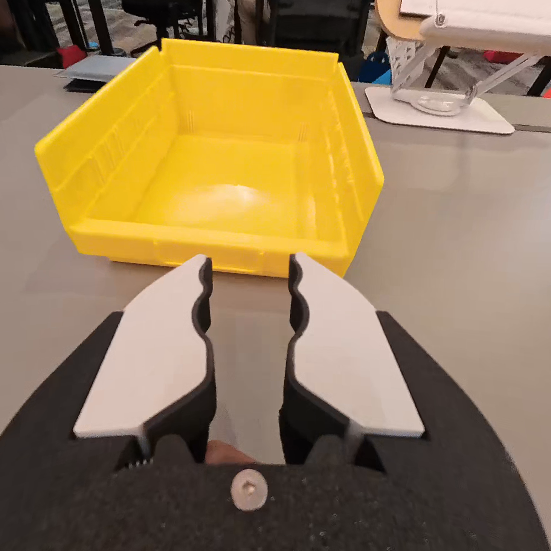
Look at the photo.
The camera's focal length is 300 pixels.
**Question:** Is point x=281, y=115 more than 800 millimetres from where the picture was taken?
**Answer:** nope

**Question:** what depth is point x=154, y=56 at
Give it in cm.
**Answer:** 33.1 centimetres

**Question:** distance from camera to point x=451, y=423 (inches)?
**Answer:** 2.6 inches

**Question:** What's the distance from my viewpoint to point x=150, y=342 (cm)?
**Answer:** 7.9 centimetres

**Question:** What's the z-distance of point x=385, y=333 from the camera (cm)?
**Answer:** 8.7 centimetres

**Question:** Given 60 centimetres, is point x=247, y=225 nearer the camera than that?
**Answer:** yep

